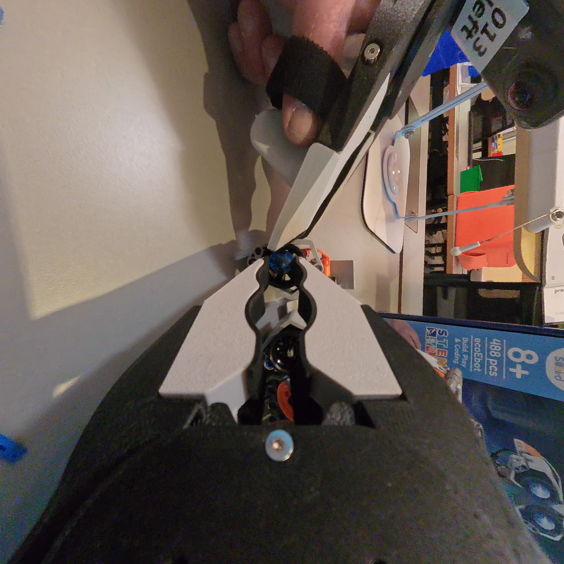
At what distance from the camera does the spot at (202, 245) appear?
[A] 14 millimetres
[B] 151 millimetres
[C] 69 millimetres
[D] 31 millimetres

B

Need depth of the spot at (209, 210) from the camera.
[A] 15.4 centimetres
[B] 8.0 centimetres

A

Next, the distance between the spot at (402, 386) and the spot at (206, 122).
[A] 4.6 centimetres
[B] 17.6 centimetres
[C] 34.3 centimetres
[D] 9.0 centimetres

B

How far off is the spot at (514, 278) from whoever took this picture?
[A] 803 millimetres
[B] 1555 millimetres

B

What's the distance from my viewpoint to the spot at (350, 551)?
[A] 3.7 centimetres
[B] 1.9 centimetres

A

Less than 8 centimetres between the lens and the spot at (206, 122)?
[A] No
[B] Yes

A

